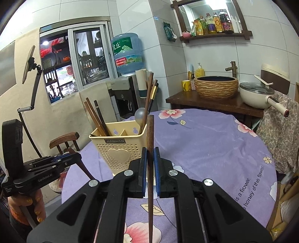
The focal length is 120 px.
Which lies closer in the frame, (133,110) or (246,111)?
(246,111)

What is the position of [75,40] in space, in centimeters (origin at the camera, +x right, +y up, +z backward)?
(-73.9, 80.3, -76.4)

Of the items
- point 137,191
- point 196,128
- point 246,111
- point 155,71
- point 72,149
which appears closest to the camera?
point 137,191

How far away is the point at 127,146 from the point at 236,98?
2.820 feet

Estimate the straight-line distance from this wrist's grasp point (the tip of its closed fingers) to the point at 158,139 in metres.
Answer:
0.333

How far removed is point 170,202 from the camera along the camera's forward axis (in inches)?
8.48

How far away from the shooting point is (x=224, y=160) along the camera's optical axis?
0.900 feet

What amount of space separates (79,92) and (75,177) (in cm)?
85.3

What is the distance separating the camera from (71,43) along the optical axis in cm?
72.6

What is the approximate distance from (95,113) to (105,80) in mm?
956

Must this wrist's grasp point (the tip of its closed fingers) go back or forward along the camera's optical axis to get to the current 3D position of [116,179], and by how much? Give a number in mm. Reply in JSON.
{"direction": "back", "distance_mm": 59}

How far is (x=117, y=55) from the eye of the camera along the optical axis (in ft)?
2.900

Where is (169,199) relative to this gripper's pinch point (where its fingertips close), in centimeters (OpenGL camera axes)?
(4.8, -15.0, -9.6)

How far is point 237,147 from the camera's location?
296mm

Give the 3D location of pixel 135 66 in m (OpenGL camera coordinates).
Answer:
(-0.121, 0.491, -0.947)

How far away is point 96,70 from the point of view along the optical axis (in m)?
1.056

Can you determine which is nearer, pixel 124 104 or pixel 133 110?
pixel 133 110

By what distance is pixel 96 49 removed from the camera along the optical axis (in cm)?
100.1

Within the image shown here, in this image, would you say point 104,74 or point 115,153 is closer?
point 115,153

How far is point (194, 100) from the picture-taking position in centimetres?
79.2

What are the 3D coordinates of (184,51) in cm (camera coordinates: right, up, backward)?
(39.8, 76.7, -107.7)

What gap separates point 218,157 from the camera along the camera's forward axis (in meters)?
0.294

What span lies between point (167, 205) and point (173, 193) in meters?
0.208

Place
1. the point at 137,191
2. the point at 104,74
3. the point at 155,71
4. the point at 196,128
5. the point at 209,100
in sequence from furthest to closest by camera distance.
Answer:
the point at 104,74 → the point at 155,71 → the point at 209,100 → the point at 196,128 → the point at 137,191

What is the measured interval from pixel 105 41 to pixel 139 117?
119.6 centimetres

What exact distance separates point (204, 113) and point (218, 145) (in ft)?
0.891

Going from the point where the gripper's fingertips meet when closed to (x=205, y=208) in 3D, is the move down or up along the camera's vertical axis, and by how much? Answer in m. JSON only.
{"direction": "down", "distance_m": 0.018}
